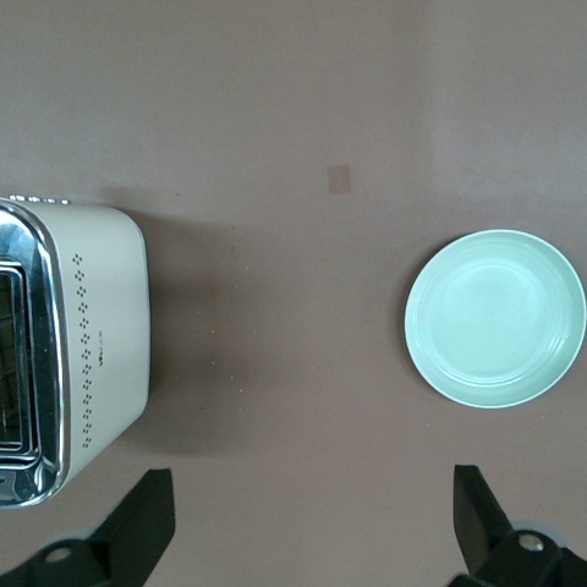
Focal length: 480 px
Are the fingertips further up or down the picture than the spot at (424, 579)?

up

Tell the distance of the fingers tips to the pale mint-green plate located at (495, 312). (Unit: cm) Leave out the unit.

41.1

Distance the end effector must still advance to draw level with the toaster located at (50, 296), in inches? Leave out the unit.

7.6

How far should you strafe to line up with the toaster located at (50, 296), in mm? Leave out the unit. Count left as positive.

212

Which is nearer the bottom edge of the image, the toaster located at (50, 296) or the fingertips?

the fingertips

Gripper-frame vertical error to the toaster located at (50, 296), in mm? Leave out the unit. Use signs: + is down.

-47

